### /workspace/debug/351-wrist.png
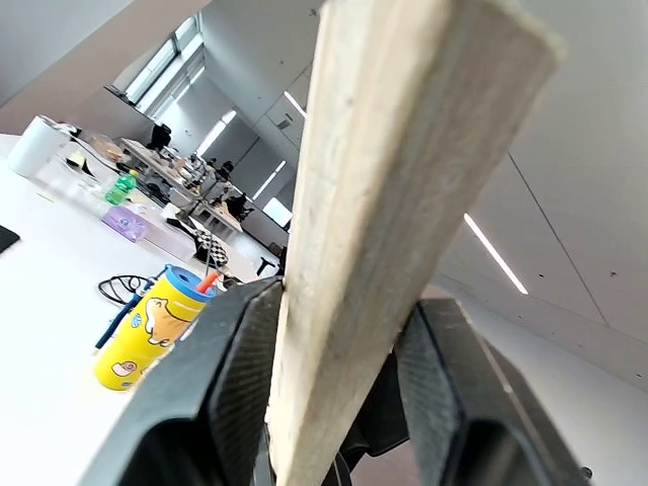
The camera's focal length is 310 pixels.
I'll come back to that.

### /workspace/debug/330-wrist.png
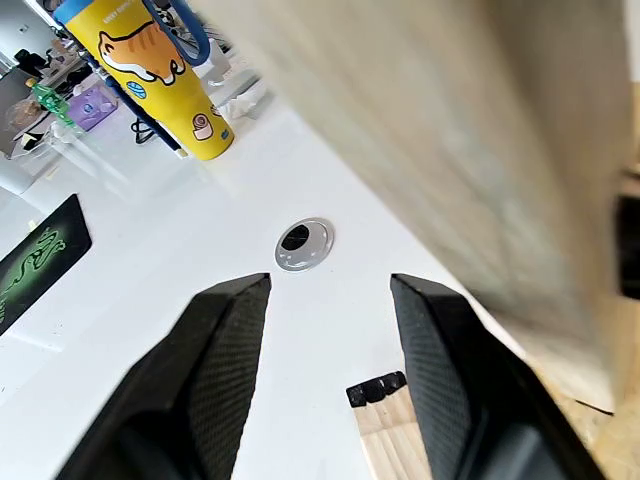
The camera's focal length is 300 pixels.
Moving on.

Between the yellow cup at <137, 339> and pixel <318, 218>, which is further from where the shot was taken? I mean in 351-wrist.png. yellow cup at <137, 339>
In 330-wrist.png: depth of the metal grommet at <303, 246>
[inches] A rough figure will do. 10
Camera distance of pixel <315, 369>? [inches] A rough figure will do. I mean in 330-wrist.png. 8
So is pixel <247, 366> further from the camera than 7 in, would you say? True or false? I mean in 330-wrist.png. false
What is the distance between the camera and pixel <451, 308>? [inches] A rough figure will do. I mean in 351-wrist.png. 3
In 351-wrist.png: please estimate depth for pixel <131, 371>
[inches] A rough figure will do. 20
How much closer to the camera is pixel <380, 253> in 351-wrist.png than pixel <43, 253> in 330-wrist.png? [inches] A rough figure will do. 19
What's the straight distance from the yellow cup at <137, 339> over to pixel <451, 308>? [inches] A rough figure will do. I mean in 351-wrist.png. 21
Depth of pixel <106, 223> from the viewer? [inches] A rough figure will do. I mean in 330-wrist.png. 19
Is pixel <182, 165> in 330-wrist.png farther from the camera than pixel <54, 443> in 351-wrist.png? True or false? true
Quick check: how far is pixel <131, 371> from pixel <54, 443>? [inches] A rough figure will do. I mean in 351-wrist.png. 6
